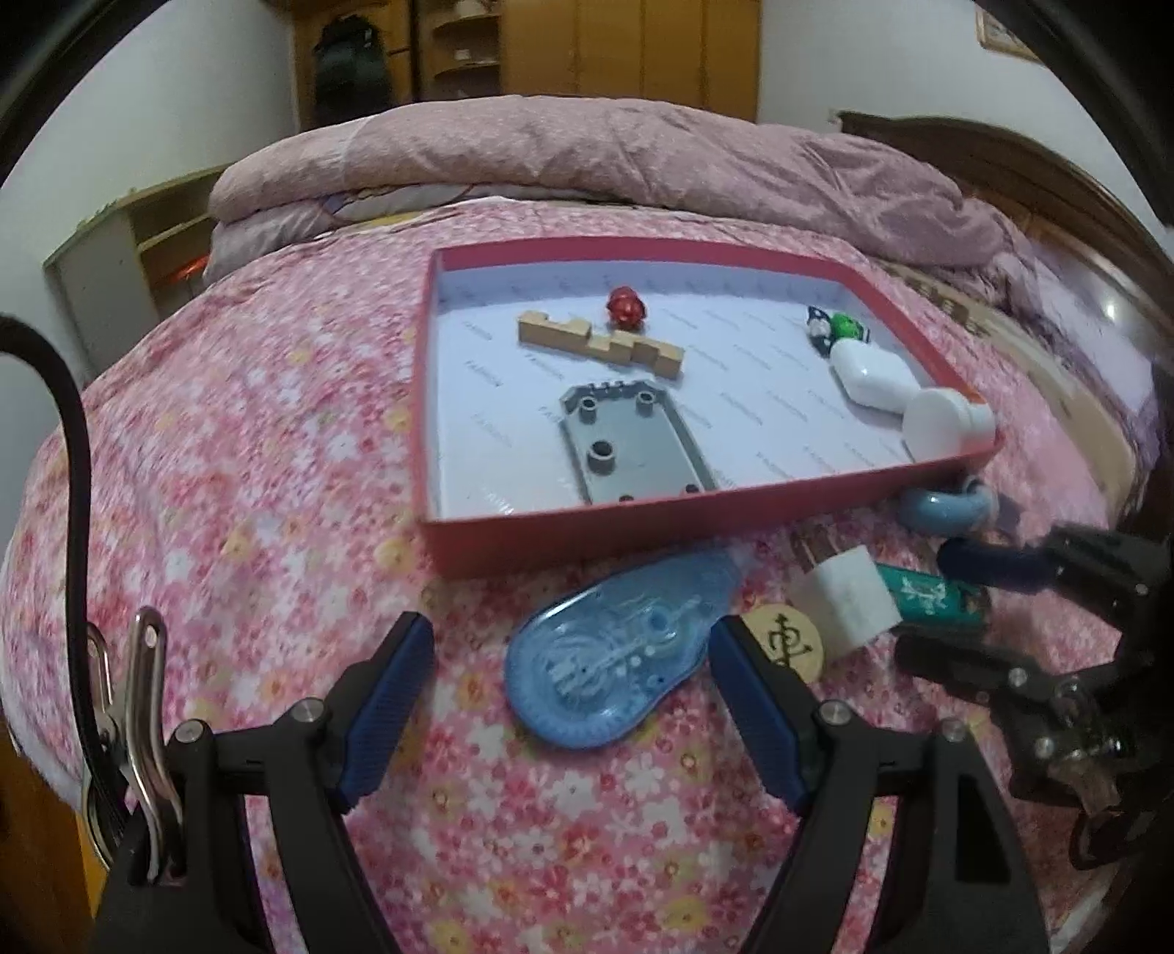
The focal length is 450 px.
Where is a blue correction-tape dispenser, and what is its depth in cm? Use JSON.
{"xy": [610, 661], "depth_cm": 11.2}
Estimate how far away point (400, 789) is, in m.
0.097
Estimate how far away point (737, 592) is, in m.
0.136
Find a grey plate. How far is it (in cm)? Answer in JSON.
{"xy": [632, 445], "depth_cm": 16.2}
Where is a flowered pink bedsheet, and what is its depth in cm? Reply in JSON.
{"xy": [257, 456], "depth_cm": 15.8}
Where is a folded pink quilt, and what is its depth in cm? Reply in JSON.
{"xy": [588, 158], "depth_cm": 54.3}
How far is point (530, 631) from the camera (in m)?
0.117
